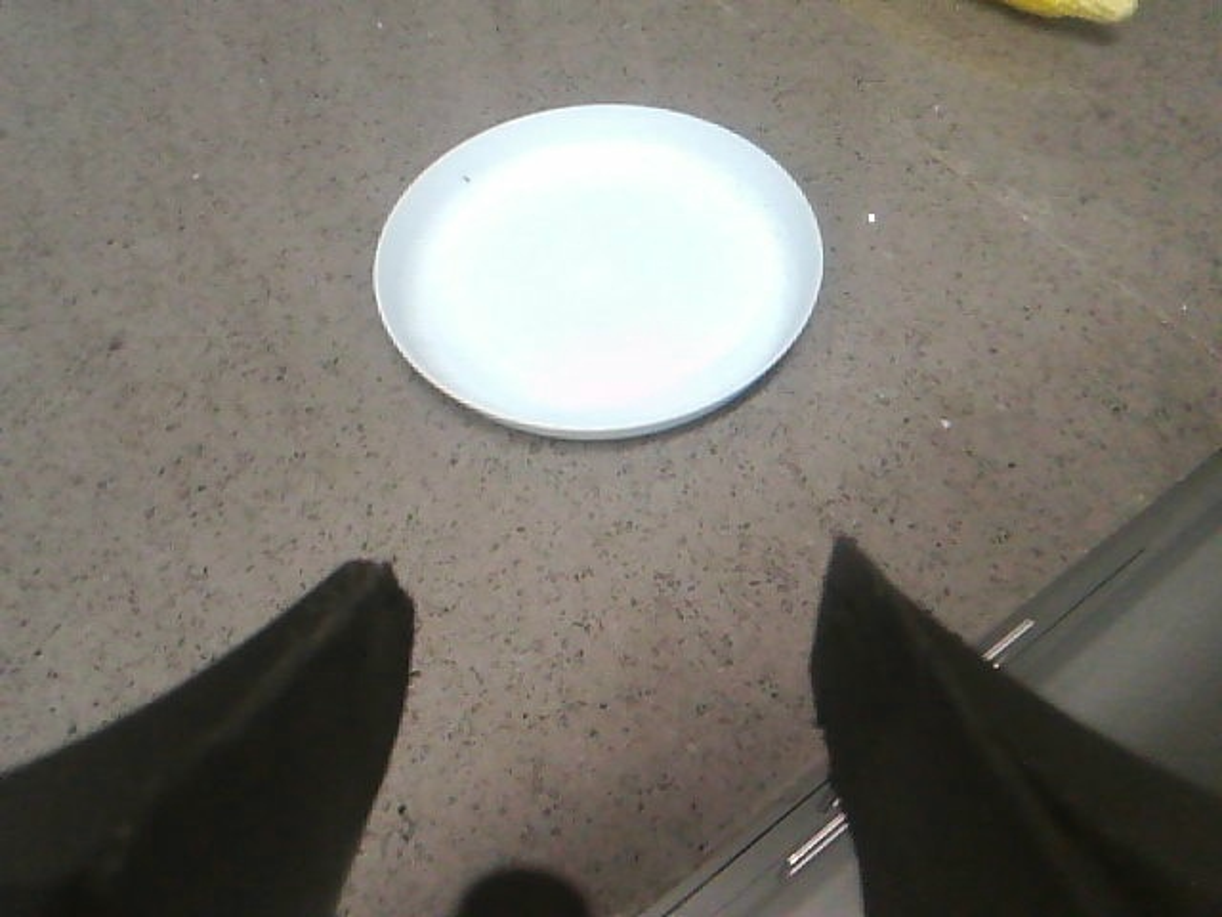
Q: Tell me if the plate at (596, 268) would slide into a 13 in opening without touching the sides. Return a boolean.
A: True
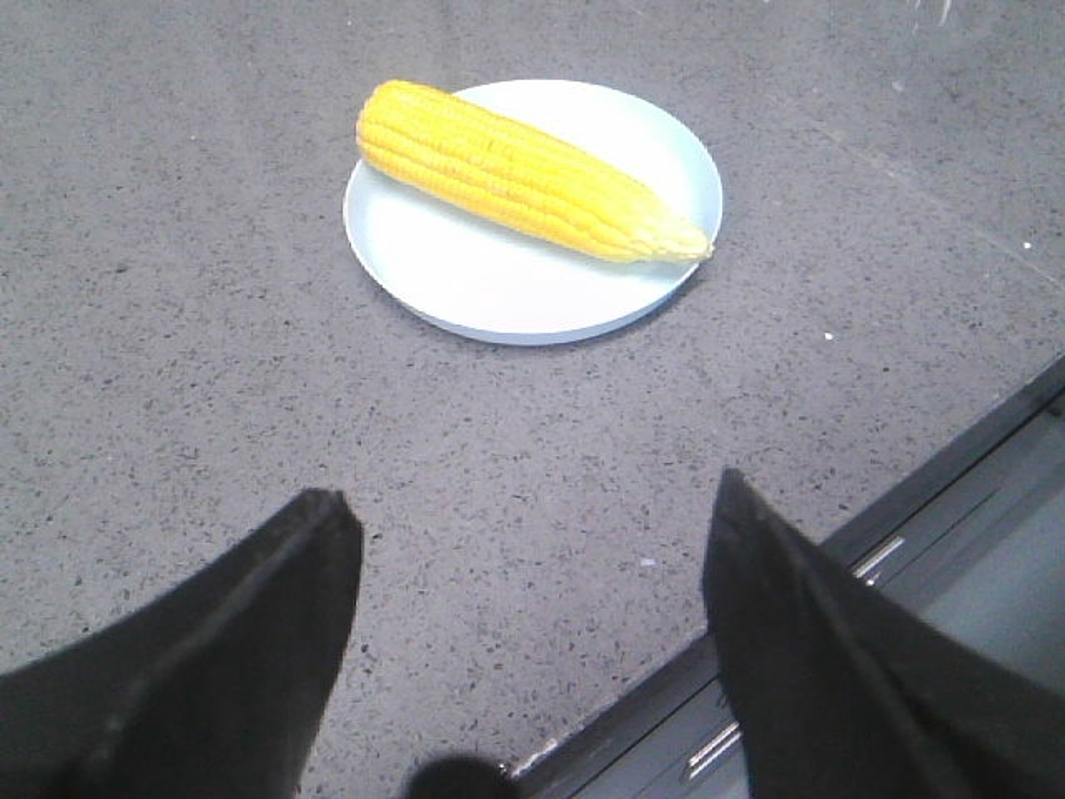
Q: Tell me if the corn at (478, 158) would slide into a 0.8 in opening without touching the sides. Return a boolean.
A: False
